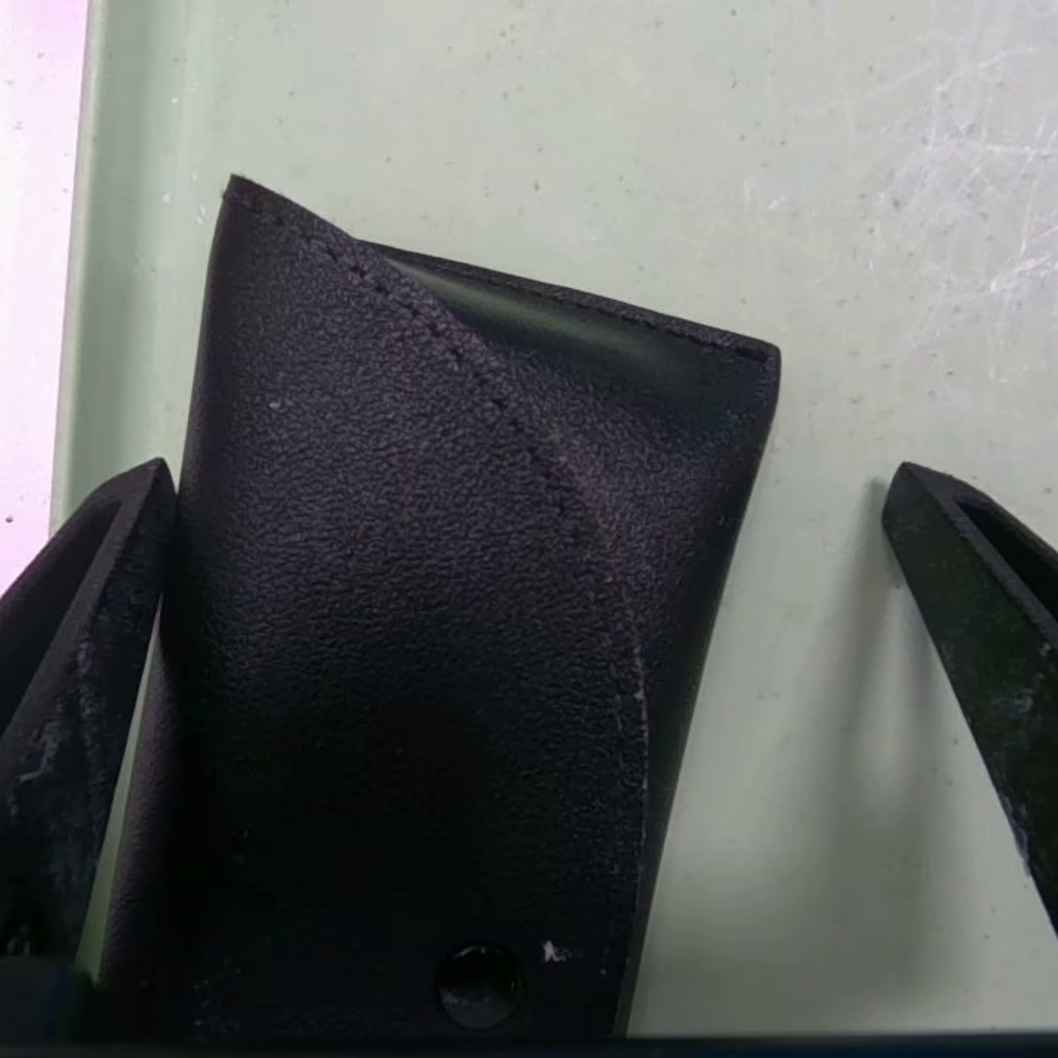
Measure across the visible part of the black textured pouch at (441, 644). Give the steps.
Real span: about 6.5 cm
Opposite edges: (163, 602), (697, 684)
Span in pixels = sqrt((697 - 163)^2 + (684 - 602)^2) = 540 px
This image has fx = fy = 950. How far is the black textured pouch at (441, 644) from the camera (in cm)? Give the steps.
Distance from the camera = focal length * real span / span in pixels = 950 * 6.5 / 540 = 11.4 cm
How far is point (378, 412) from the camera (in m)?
0.104
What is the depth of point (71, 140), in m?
0.158
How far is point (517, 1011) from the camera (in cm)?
10.8
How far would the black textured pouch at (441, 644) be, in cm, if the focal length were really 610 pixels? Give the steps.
Distance from the camera = focal length * real span / span in pixels = 610 * 6.5 / 540 = 7.3 cm
